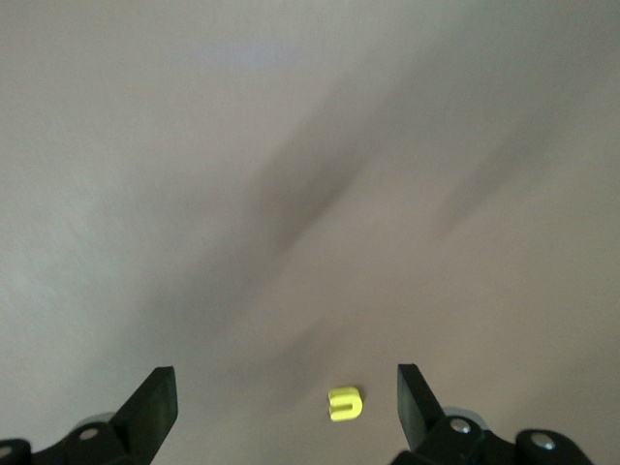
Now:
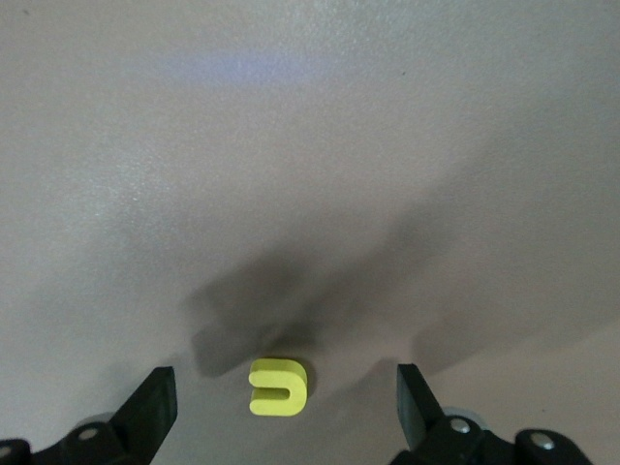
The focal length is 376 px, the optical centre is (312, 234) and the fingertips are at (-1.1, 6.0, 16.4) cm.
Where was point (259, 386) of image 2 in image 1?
[335, 404]
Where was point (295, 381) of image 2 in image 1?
[355, 398]
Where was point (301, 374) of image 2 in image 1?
[357, 394]
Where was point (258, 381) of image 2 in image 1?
[335, 402]
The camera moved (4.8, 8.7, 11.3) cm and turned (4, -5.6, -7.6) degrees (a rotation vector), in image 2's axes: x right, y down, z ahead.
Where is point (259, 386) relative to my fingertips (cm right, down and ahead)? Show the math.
Match in image 1: (335, 404)
Lens distortion: small
Corrected for the turn = (335, 404) rotated by (-4, 5.6, 7.6) degrees = (348, 442)
Shift in x = 348 - 259 = 89 px
Pixels from centre = 348 - 312 = 36 px
Depth = (focal length × move right - pixels from centre × move ahead) / shift = (376 × 4.8 - 36 × 11.3) / 89 = (1804.8 - 406.8) / 89 = 1398 / 89 = 15.7 cm
Right of the camera = (x - centre x) × depth / focal length = (259 - 312) × 15.7 / 376 = -2.2 cm
Down from the camera = (y - centre y) × depth / focal length = (386 - 234) × 15.7 / 376 = 6.3 cm
From the fingertips = (right, down, depth) - fingertips = (-2.2, 6.3, 15.7) - (-1.1, 6.0, 16.4) = (-1.1, 0.3, -0.7) cm
Between the fingers? yes
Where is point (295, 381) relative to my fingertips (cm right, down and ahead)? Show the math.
Match in image 1: (355, 398)
Lens distortion: small
Corrected for the turn = (355, 398) rotated by (-4, 5.6, 7.6) degrees = (370, 440)
Shift in x = 370 - 295 = 75 px
Pixels from centre = 370 - 312 = 58 px
Depth = (focal length × move right - pixels from centre × move ahead) / shift = (376 × 4.8 - 58 × 11.3) / 75 = (1804.8 - 655.4) / 75 = 1149.4 / 75 = 15.3 cm
Right of the camera = (x - centre x) × depth / focal length = (295 - 312) × 15.3 / 376 = -0.7 cm
Down from the camera = (y - centre y) × depth / focal length = (381 - 234) × 15.3 / 376 = 6.0 cm
From the fingertips = (right, down, depth) - fingertips = (-0.7, 6.0, 15.3) - (-1.1, 6.0, 16.4) = (0.4, 0.0, -1.1) cm
Between the fingers? yes
